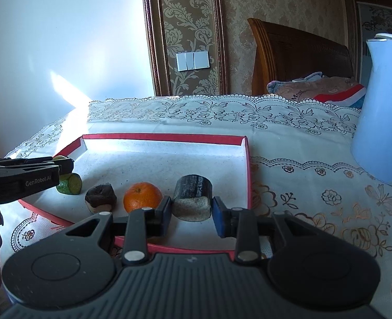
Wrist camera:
Which is further into the scene, the wooden headboard @ [301, 55] or the brown chunk @ [100, 195]? Answer in JSON. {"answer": "wooden headboard"}
If you stretched a string from the brown chunk @ [100, 195] straight to the wooden headboard @ [301, 55], how long would it be (millimetres)? Answer in JSON. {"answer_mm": 1507}
Say which is nearer to the lens: the point at [144, 34] or the point at [294, 82]. Answer in JSON. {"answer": "point at [144, 34]"}
Is the point at [281, 163] more than 500 mm from where the picture was taken? Answer in JSON. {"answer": false}
I want the one farther from the camera, the point at [187, 34] or the point at [345, 90]. Answer in JSON. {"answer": "point at [345, 90]"}
So which is further, the point at [297, 35] or the point at [200, 60]? Answer in JSON. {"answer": "point at [297, 35]"}
how far is the point at [297, 35] from the point at [281, 163] in real life
Use millimetres. Answer in JSON. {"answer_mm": 1389}
